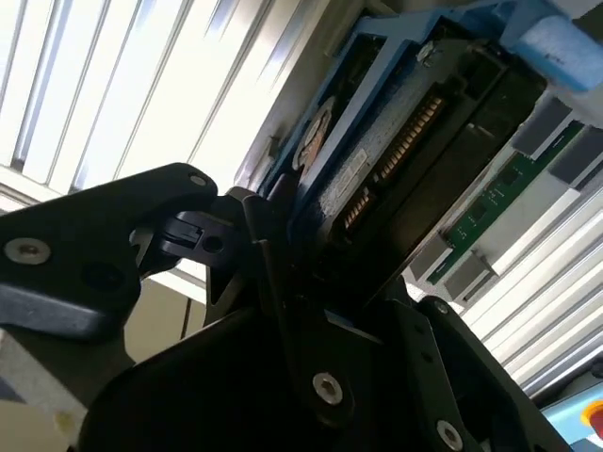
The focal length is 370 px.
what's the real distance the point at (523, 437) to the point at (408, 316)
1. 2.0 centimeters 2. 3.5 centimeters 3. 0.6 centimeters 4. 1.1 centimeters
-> 2.
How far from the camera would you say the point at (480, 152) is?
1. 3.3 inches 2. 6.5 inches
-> 1.
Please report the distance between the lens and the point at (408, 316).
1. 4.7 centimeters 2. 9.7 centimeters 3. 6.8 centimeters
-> 2.
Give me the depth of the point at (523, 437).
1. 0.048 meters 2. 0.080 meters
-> 2.
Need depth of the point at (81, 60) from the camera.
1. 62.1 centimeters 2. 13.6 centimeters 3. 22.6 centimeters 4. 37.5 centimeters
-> 3.
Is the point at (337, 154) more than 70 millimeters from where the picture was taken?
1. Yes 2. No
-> 1.
